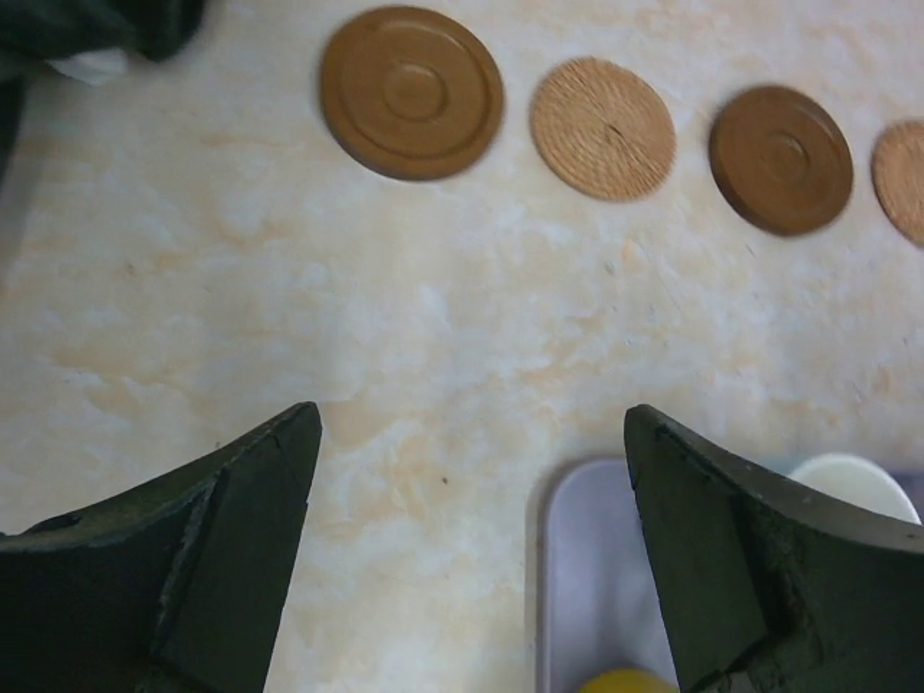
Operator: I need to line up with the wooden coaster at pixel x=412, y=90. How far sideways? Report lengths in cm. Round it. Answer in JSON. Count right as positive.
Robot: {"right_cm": -4}
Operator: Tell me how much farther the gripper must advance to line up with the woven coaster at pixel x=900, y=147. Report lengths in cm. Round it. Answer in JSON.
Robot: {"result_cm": 30}
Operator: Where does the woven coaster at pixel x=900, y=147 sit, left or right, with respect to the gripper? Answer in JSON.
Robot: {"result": "right"}
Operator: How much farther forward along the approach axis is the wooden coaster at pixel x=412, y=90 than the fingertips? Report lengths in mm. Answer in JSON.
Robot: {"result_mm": 246}
